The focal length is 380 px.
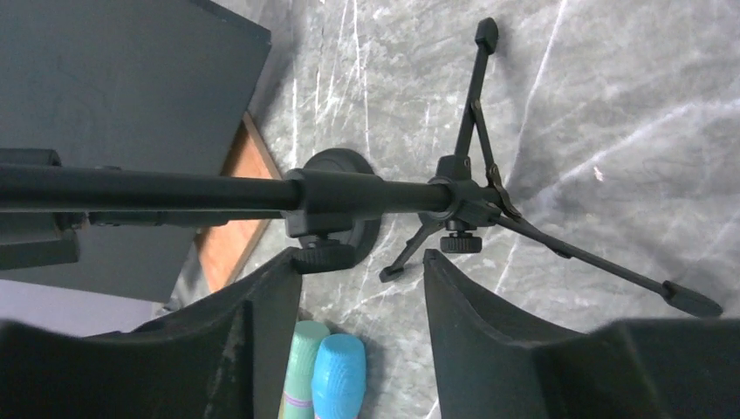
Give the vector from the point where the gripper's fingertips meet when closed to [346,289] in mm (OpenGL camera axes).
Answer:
(-22, -56, -197)

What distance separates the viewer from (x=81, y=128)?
39.2cm

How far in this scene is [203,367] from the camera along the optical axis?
2.61 inches

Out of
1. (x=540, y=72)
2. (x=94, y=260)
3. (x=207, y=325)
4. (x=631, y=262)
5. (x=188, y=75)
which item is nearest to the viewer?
(x=207, y=325)

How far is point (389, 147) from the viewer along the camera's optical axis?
12.17 inches

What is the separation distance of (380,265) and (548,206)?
145mm

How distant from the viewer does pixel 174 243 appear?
0.515 m

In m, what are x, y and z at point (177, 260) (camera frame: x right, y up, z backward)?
(-0.284, -0.075, -0.537)

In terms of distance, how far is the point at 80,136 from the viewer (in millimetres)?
397

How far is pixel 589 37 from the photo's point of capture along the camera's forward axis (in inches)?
8.13

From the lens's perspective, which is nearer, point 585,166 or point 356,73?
point 585,166

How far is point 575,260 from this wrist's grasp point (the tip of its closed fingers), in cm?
13.3

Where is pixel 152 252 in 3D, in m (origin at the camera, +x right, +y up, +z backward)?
(-0.308, -0.062, -0.516)

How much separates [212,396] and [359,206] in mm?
84

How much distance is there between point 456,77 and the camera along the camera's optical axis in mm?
266

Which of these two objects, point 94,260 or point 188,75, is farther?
point 94,260

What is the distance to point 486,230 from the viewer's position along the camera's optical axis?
0.250 meters

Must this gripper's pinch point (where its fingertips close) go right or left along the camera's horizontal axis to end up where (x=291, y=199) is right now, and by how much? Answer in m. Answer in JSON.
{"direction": "left", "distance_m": 0.023}

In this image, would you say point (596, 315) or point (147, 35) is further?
point (147, 35)

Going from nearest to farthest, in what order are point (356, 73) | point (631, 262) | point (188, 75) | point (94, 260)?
point (631, 262), point (356, 73), point (188, 75), point (94, 260)

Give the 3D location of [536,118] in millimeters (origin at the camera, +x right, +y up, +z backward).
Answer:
(96, 54, -227)

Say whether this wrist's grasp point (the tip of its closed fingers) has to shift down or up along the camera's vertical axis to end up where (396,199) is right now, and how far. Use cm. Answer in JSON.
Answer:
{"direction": "up", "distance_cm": 2.2}

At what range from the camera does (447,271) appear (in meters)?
0.114

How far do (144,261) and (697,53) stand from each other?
604mm

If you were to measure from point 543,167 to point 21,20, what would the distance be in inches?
17.29

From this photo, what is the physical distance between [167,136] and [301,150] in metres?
0.156

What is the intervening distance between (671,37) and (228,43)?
1.163 feet
